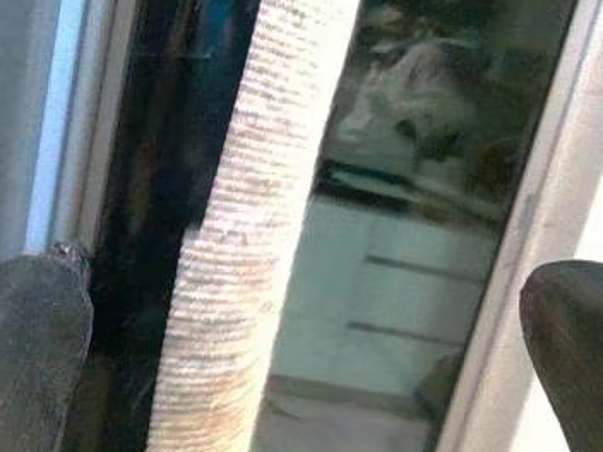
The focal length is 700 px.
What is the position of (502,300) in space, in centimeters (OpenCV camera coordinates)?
(35.4, 13.3, 127.4)

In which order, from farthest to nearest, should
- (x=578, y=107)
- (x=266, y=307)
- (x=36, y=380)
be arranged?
(x=578, y=107) > (x=266, y=307) > (x=36, y=380)

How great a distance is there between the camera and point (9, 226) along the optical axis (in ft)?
0.329

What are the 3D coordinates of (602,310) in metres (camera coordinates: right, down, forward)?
(0.035, 0.010, 0.084)

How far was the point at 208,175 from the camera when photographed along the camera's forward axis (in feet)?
0.319

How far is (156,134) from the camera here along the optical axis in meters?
0.095

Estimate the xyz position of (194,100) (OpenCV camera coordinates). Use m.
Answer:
(-0.014, -0.017, 0.094)

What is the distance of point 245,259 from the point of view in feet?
0.343

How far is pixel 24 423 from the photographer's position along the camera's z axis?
74 mm

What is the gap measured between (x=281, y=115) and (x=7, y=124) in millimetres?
40

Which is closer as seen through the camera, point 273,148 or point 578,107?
point 273,148

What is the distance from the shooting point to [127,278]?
0.099 m

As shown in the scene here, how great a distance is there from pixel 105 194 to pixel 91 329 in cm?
1.9

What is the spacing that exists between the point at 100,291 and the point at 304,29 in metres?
0.046

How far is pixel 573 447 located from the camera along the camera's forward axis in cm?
9.3

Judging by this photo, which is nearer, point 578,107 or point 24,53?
point 24,53

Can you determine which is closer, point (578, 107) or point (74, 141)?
point (74, 141)

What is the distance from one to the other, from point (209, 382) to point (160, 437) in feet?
0.036

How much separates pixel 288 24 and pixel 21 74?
3.9 cm

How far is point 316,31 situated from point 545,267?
46 millimetres

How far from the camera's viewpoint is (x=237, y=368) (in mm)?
109

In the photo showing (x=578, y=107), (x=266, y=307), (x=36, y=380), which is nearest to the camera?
(x=36, y=380)

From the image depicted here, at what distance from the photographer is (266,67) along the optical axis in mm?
95
